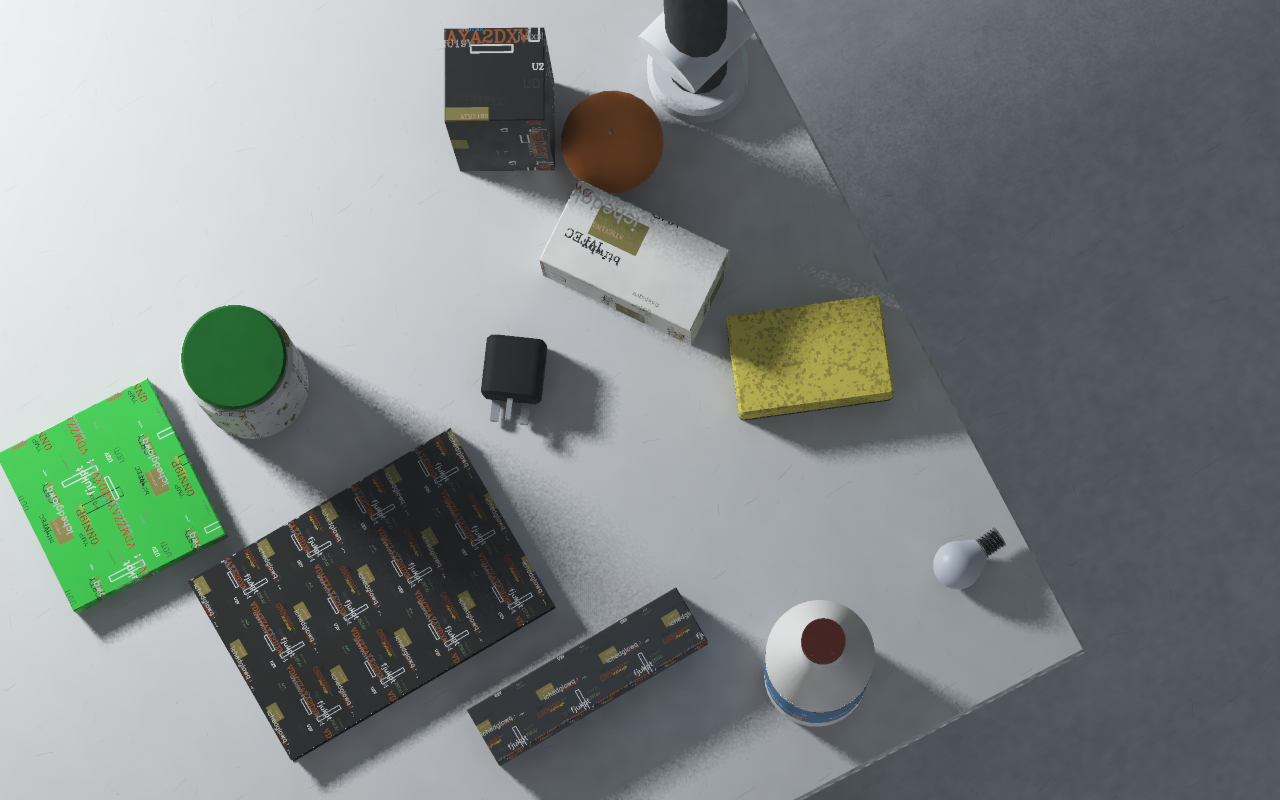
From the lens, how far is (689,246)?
3.451m

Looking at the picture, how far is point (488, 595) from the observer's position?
11.398ft

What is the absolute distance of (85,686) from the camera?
348.9 cm

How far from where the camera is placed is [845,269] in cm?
352.0

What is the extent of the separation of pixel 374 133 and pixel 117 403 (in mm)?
279

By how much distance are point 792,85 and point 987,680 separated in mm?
882

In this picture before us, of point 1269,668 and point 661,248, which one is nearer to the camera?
point 661,248

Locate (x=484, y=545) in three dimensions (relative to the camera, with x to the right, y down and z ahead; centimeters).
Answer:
(-11.4, 10.7, 347.9)

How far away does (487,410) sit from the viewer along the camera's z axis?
351.1cm

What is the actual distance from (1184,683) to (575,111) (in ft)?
3.100

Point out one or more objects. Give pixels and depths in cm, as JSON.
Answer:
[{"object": "jar", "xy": [244, 371], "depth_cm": 337.0}, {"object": "box", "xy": [635, 262], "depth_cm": 345.0}]

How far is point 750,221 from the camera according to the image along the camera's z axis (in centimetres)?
352.6

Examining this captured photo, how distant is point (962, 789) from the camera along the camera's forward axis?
4117 millimetres

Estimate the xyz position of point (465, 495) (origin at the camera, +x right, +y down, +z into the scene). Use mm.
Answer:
(-128, 70, 3484)

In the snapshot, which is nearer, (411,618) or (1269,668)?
(411,618)

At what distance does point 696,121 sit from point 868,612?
387mm

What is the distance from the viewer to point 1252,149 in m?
4.188
